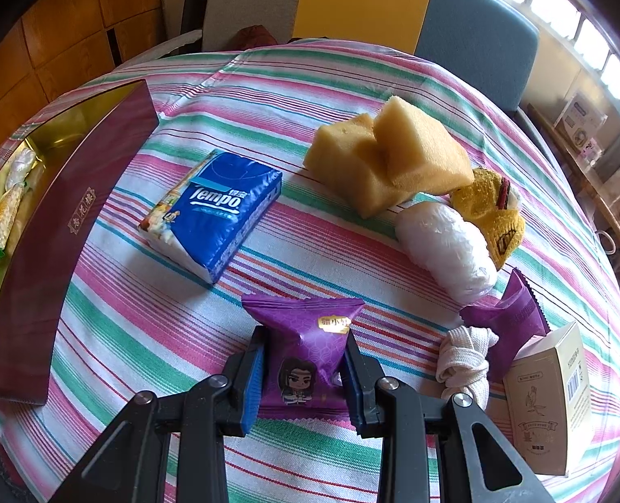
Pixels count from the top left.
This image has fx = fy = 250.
Of the purple snack packet at (304, 342) and the table at (149, 322), the camera is farther from the table.
From the camera's viewpoint, the farther of the spot at (460, 349) and the spot at (390, 436) is the spot at (460, 349).
Depth comparison of the spot at (343, 191) and the spot at (163, 344): the farther is the spot at (343, 191).
The depth gap between the spot at (383, 394) and the farther spot at (438, 308) is 7 centimetres.
The spot at (134, 237) has a depth from the camera of 13 centimetres.
